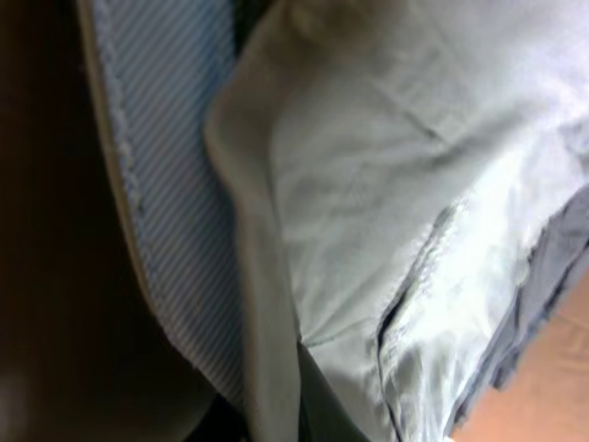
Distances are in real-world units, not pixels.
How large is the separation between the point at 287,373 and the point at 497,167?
0.20 meters

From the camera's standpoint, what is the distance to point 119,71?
6.8 cm

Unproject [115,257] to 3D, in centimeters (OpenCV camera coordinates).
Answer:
(-3.6, 0.7, 7.9)

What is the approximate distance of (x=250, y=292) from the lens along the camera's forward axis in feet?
0.29

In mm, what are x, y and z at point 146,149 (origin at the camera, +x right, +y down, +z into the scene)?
(-28, -13, 73)

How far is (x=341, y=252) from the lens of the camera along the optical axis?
16.5 cm

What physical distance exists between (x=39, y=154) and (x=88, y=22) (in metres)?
0.02

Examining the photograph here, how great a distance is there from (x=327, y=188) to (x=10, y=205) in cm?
10.8

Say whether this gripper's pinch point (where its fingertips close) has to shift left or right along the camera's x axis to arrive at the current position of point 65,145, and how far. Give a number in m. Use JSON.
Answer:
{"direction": "left", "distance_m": 0.035}

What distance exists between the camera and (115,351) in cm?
8.2

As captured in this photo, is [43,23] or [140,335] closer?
[43,23]

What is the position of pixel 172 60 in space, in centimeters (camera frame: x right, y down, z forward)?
(-2.3, -3.0, 7.5)

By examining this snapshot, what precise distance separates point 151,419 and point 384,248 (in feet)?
0.41

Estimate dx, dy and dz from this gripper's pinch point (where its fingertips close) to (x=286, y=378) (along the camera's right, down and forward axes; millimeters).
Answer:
(4, -3, -17)

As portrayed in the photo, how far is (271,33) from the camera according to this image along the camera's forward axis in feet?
0.39

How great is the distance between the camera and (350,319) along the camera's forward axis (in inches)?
6.90

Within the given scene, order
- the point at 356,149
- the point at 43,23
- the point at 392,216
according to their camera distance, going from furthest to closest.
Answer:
the point at 392,216
the point at 356,149
the point at 43,23

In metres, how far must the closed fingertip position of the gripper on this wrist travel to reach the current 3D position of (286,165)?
0.07

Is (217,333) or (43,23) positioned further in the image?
(217,333)

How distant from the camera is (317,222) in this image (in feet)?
0.50

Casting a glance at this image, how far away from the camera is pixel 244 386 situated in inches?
2.74

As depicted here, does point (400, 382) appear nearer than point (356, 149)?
No

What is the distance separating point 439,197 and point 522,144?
0.07 metres

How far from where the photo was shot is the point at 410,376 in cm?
22.0

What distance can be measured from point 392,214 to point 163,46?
0.437ft

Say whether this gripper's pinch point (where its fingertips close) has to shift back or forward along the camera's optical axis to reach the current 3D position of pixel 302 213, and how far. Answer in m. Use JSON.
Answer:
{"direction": "forward", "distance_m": 0.051}

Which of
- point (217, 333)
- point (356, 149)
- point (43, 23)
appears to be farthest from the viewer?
point (356, 149)
